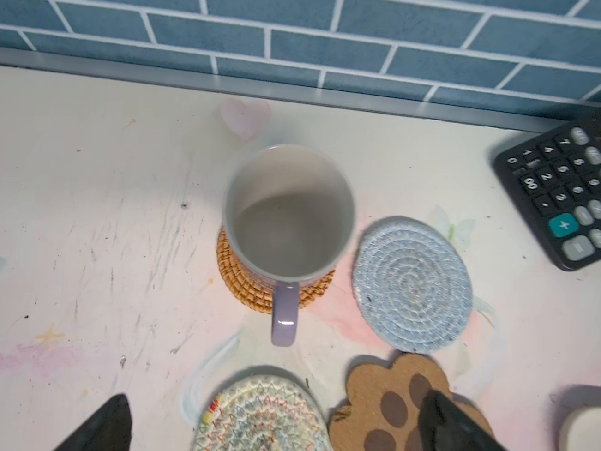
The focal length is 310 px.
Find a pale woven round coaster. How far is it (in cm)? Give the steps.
Pixel: (262, 434)
Opposite edges: (197, 426), (325, 426)
Apparent size = 325 - 197 = 128 px
Physical size ≈ 9.8 cm
Distance = focal length · physical size / apparent size = 310 · 9.8 / 128 = 23.7 cm
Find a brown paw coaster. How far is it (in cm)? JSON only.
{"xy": [373, 426], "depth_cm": 24.3}
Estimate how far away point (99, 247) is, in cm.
28.2
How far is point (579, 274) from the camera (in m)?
0.29
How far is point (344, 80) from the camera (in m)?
0.35
